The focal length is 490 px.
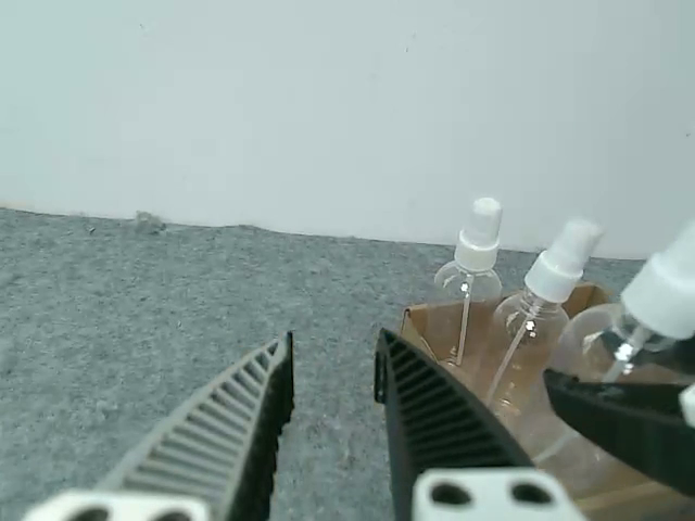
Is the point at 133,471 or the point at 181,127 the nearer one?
the point at 133,471

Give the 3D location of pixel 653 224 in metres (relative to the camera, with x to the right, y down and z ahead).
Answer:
(0.378, -0.049, 0.606)

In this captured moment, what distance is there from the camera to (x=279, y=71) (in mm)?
535

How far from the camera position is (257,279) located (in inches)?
20.78

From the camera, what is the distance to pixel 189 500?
0.074 m

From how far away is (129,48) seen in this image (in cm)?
53.1

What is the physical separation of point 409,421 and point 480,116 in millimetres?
508

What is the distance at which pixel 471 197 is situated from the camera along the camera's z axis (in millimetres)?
605

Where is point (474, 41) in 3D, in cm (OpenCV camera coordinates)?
(13.1, -22.7, 50.3)

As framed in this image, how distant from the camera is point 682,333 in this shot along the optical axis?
161 mm

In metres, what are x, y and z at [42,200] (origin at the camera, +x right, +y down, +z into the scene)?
(-0.401, -0.084, 0.650)

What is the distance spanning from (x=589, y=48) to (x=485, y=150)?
0.140 meters

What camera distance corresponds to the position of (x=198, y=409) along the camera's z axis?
0.316ft

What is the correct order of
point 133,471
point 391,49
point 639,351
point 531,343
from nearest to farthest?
point 133,471 → point 639,351 → point 531,343 → point 391,49

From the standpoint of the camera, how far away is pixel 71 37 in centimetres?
52.7

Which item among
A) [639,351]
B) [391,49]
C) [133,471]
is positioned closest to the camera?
[133,471]

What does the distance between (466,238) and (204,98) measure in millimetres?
381

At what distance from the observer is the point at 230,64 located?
53.5 centimetres

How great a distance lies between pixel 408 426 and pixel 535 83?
0.515m

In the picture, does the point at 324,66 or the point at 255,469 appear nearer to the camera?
the point at 255,469

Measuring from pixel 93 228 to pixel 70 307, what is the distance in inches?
5.97

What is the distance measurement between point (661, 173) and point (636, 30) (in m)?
0.168

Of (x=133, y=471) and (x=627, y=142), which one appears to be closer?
(x=133, y=471)
